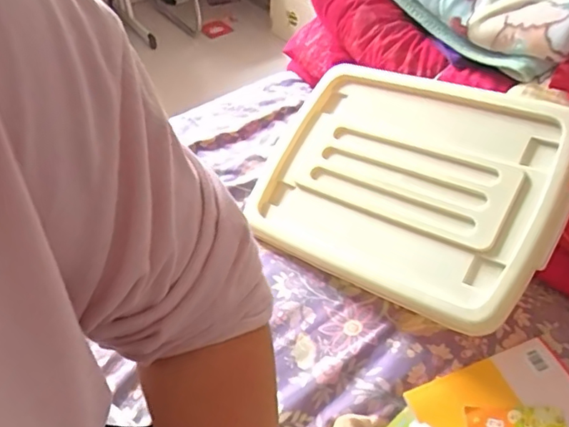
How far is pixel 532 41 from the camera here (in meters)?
0.815

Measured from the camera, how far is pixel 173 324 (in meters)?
0.296

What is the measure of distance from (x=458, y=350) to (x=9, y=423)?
692 mm

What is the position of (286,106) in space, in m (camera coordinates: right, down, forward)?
(0.007, -0.220, 1.163)

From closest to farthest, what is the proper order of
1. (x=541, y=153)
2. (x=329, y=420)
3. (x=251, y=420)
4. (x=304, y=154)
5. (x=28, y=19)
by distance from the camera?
1. (x=28, y=19)
2. (x=251, y=420)
3. (x=329, y=420)
4. (x=541, y=153)
5. (x=304, y=154)

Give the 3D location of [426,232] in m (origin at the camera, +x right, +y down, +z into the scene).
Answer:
(0.219, 0.030, 0.817)

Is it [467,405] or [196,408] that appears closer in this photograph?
[196,408]

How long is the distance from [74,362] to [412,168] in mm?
730

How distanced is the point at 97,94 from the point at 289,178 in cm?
76.4

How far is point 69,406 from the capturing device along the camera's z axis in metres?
0.232

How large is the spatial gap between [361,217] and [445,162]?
15.9 cm

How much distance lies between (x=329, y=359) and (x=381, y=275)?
0.151 m

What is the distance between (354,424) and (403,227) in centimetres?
31.1

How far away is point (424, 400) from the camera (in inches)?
28.69

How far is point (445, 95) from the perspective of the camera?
0.884 meters

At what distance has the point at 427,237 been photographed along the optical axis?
0.814 metres

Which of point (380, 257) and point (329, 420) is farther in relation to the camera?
point (380, 257)

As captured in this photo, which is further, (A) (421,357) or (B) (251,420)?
(A) (421,357)

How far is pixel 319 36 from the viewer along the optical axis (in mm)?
1150

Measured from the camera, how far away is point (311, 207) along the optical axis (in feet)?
3.041

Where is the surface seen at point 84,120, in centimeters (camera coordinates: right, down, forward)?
(-7.3, -3.4, 20.9)

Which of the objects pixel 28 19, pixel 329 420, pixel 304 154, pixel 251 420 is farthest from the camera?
pixel 304 154

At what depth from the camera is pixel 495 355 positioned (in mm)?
773
